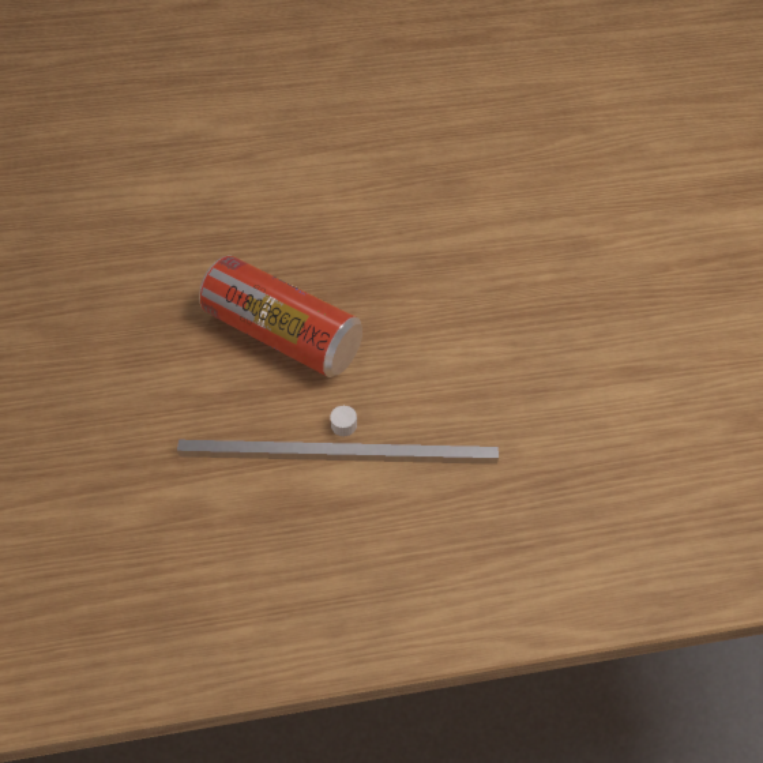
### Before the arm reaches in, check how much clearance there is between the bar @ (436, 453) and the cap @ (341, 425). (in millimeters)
12 mm.

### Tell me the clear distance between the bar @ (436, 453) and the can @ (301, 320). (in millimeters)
57 mm.

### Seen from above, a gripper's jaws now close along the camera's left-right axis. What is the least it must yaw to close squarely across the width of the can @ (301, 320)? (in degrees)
58 degrees.

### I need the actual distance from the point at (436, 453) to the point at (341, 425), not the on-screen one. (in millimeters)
76 mm.

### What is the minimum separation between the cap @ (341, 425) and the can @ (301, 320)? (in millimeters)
28 mm.

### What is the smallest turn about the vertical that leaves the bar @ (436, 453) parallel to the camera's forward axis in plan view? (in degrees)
88 degrees.

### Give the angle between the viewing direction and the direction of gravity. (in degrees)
34 degrees.

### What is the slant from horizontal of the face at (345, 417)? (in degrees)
1 degree.

